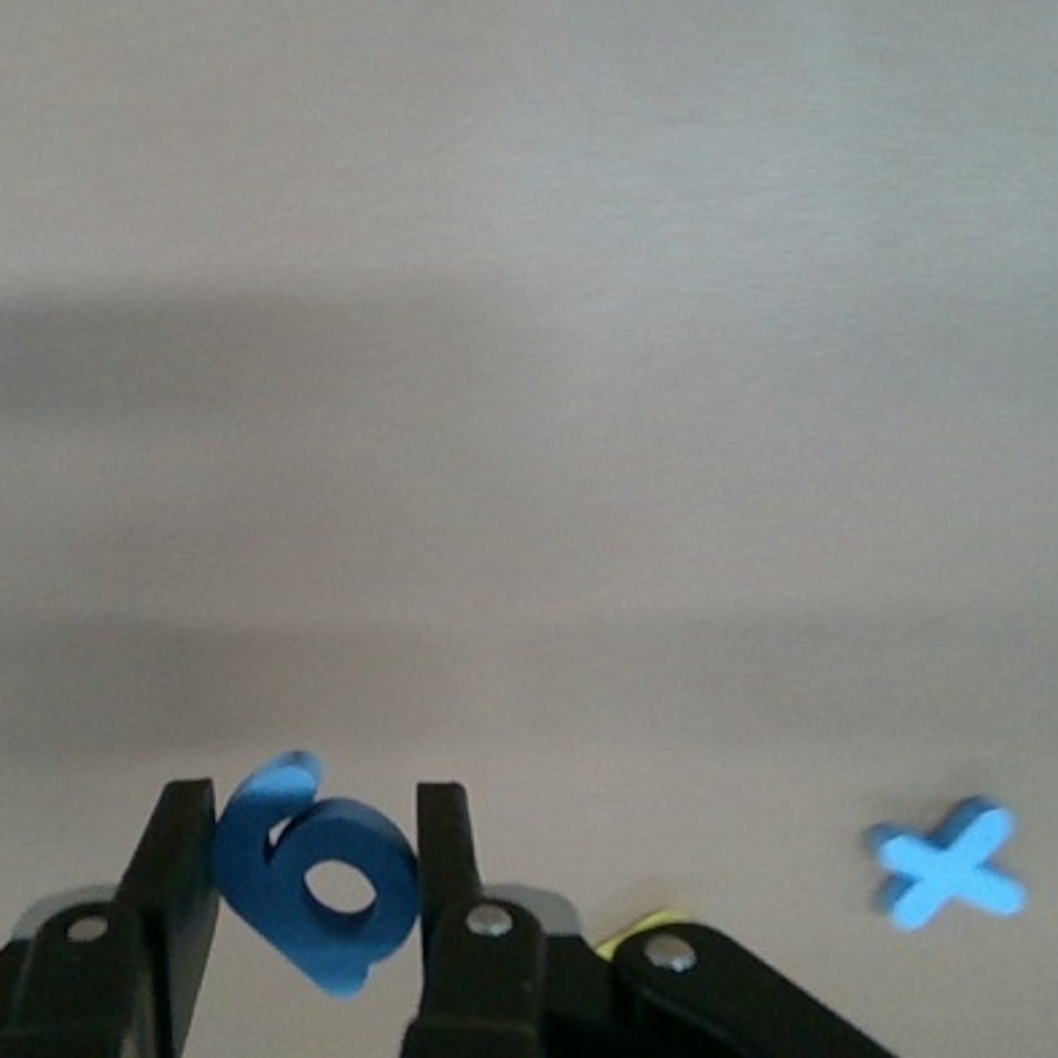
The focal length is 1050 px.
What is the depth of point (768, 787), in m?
0.26
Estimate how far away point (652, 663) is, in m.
0.25
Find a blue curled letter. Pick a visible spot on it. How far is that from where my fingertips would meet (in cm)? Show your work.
Where the fingertips would meet: at (313, 833), depth ~ 16.4 cm
Blue curled letter: at (332, 946), depth ~ 14.6 cm
Forward = object depth - fingertip depth = 14.6 - 16.4 = -1.8 cm
Right of the fingertips ~ 0.4 cm
Down from the fingertips ~ 1.0 cm
Distance = sqrt(forward**2 + right**2 + down**2) = sqrt((-1.8)**2 + 0.4**2 + 1.0**2) = 2.1 cm
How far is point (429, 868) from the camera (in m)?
0.13
